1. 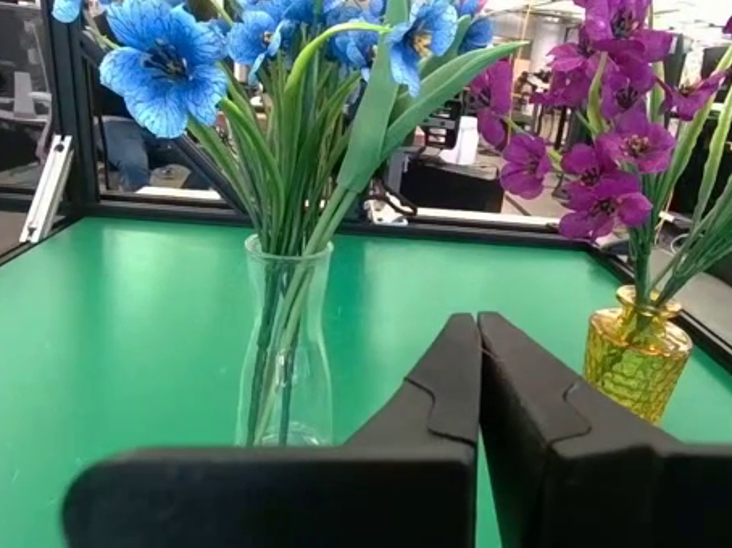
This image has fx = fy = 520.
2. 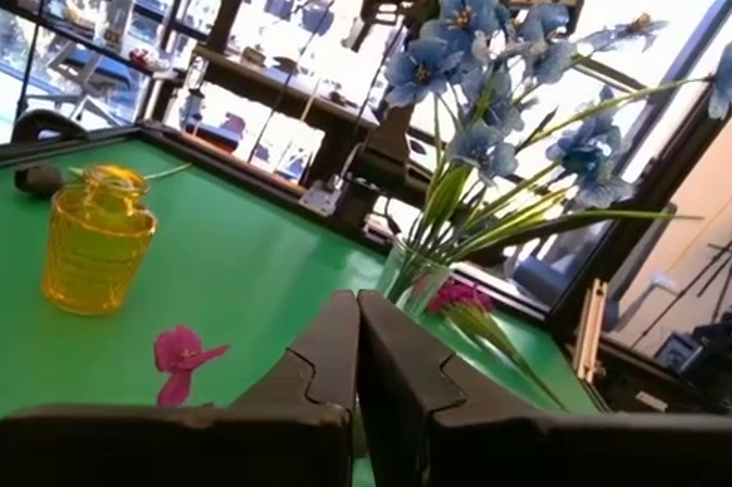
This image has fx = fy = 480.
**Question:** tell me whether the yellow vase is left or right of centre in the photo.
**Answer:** left

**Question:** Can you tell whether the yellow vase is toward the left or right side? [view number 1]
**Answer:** right

